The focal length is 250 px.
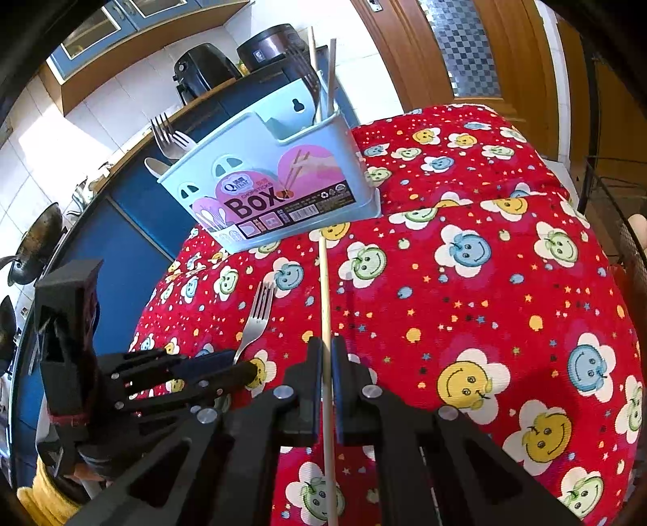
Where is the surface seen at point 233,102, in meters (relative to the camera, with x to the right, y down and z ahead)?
(-0.315, -0.615, 0.651)

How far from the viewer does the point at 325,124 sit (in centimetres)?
15.6

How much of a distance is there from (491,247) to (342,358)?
0.12 m

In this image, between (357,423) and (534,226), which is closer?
(357,423)

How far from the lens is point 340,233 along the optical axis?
208 mm

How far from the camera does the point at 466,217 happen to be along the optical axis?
0.509 feet

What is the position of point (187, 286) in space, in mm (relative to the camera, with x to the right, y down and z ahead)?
(-178, 7, 288)

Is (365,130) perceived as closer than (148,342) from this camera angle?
No

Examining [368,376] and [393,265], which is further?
[393,265]

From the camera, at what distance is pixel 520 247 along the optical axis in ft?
0.41

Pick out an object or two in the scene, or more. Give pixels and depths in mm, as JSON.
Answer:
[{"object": "wooden chopstick", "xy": [324, 283], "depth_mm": 145}]

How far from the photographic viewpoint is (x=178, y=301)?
287 mm

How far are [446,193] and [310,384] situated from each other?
0.20 meters

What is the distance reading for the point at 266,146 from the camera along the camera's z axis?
167 millimetres

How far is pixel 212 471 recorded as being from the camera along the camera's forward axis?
0.05 metres

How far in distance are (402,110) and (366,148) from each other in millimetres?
1131

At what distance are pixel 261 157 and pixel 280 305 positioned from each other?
123mm

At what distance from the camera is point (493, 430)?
0.08 metres
